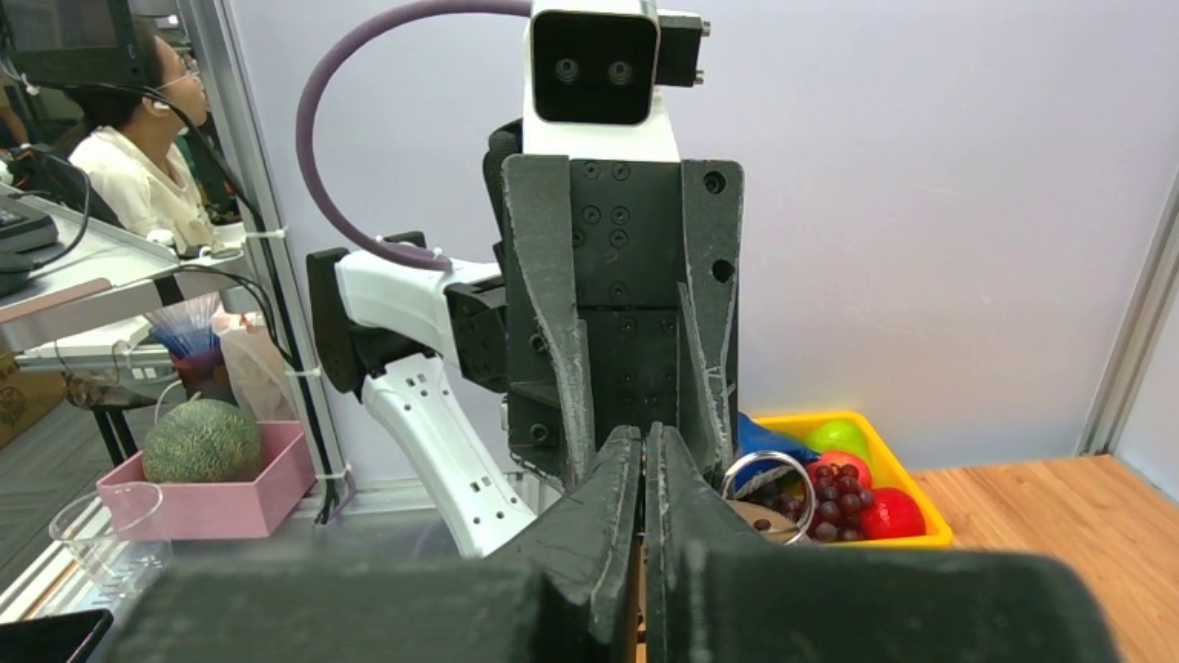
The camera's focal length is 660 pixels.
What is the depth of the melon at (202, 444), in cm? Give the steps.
True size ≈ 9.7 cm
Opposite edges: (202, 399), (202, 482)
Size in pixels = 482 − 399 = 83 px
Distance = focal length × true size / size in pixels = 660 × 9.7 / 83 = 77.1 cm
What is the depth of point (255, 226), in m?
0.653
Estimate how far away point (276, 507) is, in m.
0.740
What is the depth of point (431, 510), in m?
0.787
